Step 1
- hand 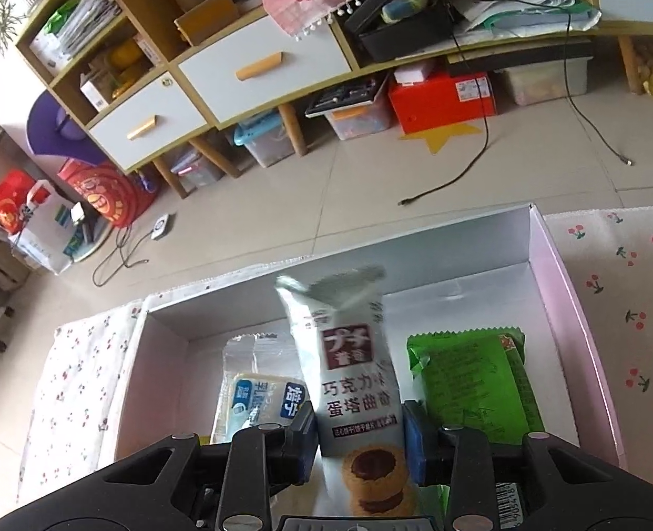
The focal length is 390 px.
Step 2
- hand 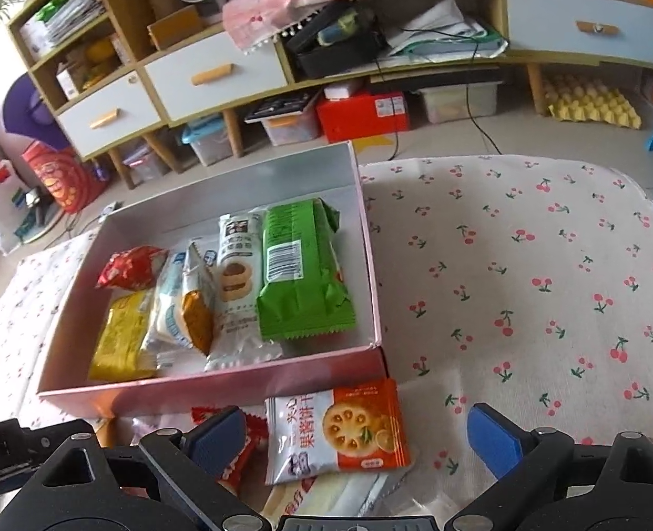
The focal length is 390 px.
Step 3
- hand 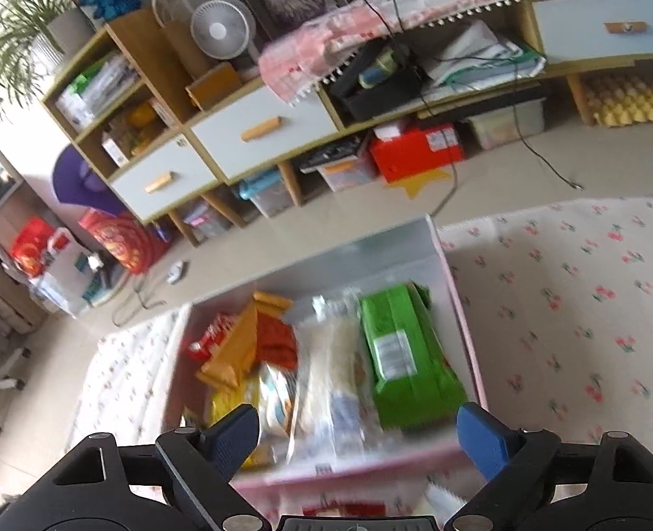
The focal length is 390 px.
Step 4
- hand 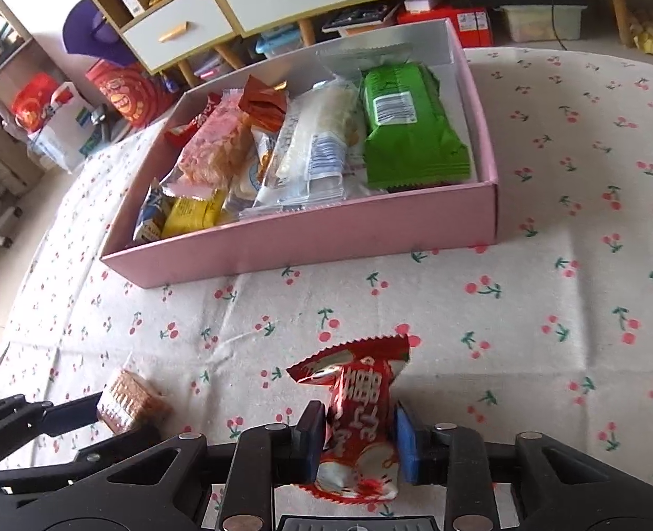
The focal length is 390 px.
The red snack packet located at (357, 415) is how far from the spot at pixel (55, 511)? 9.1 centimetres
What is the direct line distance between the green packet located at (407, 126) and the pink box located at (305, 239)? 8.0 centimetres
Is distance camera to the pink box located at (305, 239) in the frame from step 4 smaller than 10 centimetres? No
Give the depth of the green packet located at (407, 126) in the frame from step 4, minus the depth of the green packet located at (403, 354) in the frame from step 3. -3.6 centimetres
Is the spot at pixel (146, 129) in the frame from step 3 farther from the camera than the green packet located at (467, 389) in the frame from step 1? Yes
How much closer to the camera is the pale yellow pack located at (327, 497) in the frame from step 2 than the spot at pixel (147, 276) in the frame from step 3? 126.8 centimetres
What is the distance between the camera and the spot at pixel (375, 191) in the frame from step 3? 106.1 centimetres
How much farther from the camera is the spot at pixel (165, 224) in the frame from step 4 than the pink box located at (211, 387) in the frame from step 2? 6.6 centimetres
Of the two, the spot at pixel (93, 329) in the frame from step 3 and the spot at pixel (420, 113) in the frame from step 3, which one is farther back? The spot at pixel (93, 329) in the frame from step 3
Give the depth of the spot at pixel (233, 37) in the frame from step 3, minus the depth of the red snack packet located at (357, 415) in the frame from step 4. 79.3 centimetres
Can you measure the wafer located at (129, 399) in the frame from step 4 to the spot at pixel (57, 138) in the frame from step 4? 174.8 centimetres
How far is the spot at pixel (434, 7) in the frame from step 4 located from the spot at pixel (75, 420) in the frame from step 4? 103.8 centimetres
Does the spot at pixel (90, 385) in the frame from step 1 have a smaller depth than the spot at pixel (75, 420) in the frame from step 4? No
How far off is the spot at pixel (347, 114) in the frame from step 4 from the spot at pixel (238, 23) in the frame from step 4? 96.5 centimetres
